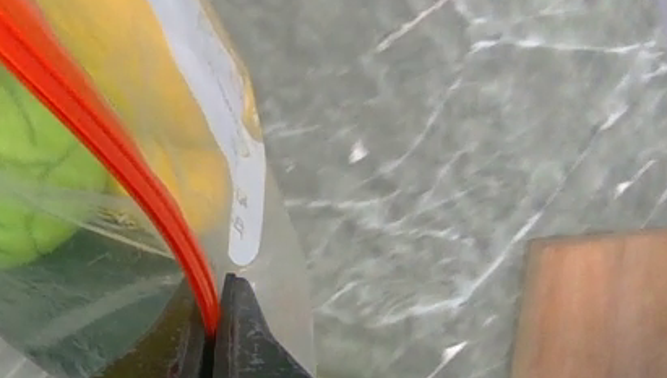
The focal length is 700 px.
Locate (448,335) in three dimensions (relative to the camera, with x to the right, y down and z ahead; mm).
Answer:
(82, 107, 522)

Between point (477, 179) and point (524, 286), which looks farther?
point (524, 286)

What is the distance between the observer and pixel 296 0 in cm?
40.9

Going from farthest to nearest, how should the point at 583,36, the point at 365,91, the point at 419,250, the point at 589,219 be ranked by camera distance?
1. the point at 589,219
2. the point at 583,36
3. the point at 419,250
4. the point at 365,91

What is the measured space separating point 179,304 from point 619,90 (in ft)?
1.679

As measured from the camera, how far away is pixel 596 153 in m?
0.563

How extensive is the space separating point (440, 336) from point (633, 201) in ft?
0.672

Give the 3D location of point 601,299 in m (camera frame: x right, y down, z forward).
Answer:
(0.210, 0.088, 0.580)

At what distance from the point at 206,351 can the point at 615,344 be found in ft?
1.866

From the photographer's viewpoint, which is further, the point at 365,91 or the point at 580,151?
the point at 580,151

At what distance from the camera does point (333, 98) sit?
1.425 feet

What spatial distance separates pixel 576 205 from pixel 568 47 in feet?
0.397

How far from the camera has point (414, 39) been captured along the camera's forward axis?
1.496 feet

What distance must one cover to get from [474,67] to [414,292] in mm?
159

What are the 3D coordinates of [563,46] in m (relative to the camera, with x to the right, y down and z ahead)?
(0.162, -0.102, 0.523)

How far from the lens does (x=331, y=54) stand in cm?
42.8

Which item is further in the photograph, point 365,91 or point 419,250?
point 419,250

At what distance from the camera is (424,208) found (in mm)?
487

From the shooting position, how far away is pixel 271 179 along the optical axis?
423 mm

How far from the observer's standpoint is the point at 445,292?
1.682 feet

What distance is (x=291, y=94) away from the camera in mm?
419

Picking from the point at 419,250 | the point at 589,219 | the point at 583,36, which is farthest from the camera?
the point at 589,219
